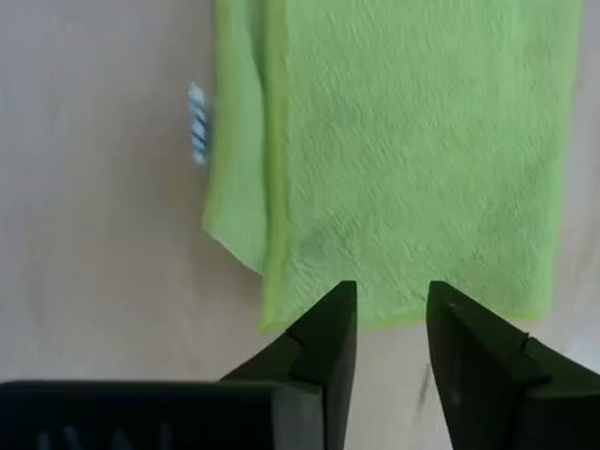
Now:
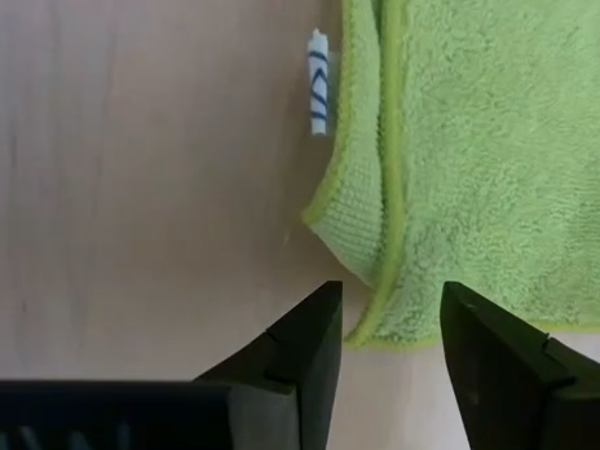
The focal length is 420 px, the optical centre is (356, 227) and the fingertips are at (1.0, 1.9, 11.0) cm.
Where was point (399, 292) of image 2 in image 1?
[289, 285]
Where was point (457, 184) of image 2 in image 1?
[346, 193]
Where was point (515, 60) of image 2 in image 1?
[401, 85]
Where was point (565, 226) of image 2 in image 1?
[471, 224]
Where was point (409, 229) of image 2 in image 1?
[294, 233]
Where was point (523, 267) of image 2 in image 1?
[428, 262]
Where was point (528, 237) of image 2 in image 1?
[430, 235]
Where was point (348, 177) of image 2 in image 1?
[232, 193]
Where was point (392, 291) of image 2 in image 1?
[283, 284]
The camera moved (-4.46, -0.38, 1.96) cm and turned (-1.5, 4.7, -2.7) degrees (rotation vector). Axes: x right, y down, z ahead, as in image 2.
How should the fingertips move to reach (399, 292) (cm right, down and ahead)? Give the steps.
In image 1: (289, 285)
Lens distortion: small
With the camera's turn undone = (289, 285) rotated by (1.5, -4.7, 2.7) degrees = (251, 271)
Shift in x = 251 - 399 = -148 px
Pixels from centre = 251 - 356 = -105 px
Depth = (focal length · move right - pixels from centre · move ahead) / shift = (420 · (-4.46) - (-105) · 1.96) / (-148) = (-1873.2 - (-205.8)) / (-148) = -1667.4 / (-148) = 11.3 cm
Right of the camera = (x - centre x) · depth / focal length = (399 - 356) · 11.3 / 420 = 1.2 cm
Down from the camera = (y - centre y) · depth / focal length = (292 - 227) · 11.3 / 420 = 1.7 cm
Offset = (right, down, depth) - fingertips = (1.2, 1.7, 11.3) - (1.0, 1.9, 11.0) = (0.2, -0.2, 0.3) cm
Would the fingertips close on that exact spot? yes
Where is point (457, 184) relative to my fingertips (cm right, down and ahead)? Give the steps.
In image 1: (346, 193)
Lens distortion: small
With the camera's turn undone = (346, 193) rotated by (1.5, -4.7, 2.7) degrees = (313, 180)
Shift in x = 313 - 457 = -144 px
Pixels from centre = 313 - 356 = -43 px
Depth = (focal length · move right - pixels from centre · move ahead) / shift = (420 · (-4.46) - (-43) · 1.96) / (-144) = (-1873.2 - (-84.28)) / (-144) = -1788.92 / (-144) = 12.4 cm
Right of the camera = (x - centre x) · depth / focal length = (457 - 356) · 12.4 / 420 = 3.0 cm
Down from the camera = (y - centre y) · depth / focal length = (184 - 227) · 12.4 / 420 = -1.3 cm
Offset = (right, down, depth) - fingertips = (3.0, -1.3, 12.4) - (1.0, 1.9, 11.0) = (2.0, -3.2, 1.4) cm
Would the fingertips close on that exact spot? no
